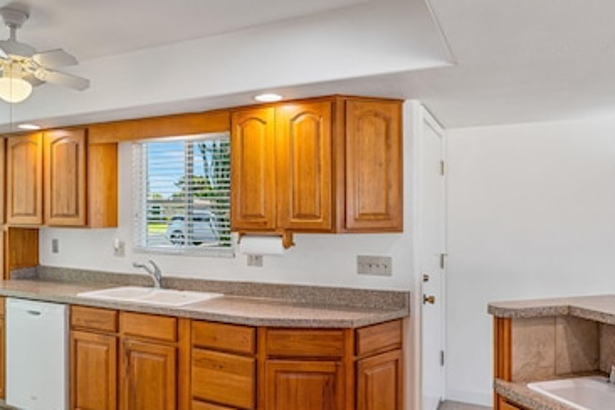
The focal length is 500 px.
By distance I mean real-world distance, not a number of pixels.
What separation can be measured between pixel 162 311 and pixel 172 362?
31 centimetres

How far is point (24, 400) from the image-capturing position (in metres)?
3.43

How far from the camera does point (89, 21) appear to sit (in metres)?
2.64

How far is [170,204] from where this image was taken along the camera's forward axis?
3774 mm

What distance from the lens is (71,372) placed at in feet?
10.8

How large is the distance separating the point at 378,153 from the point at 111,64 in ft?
6.07

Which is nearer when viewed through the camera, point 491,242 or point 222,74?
point 222,74

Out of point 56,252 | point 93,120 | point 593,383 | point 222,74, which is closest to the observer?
point 593,383

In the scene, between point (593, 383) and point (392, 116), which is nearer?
point (593, 383)

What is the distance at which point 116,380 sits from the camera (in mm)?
3121

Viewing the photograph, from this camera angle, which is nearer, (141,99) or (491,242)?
(141,99)

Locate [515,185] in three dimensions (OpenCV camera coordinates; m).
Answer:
(1.53, -0.14, 3.94)

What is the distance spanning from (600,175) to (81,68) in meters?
3.71

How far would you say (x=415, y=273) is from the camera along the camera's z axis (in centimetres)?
307

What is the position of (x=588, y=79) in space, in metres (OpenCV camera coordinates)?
(1.40, -0.63, 2.72)

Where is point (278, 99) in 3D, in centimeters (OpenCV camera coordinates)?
(-19, -63, 301)

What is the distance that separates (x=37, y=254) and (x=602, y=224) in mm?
4503

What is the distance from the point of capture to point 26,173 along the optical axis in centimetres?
386

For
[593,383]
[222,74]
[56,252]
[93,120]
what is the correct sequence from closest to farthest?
[593,383], [222,74], [93,120], [56,252]

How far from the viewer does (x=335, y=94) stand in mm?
2908

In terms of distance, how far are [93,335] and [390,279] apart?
6.50ft

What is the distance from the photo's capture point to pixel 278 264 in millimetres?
3374

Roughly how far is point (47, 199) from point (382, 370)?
2.82m
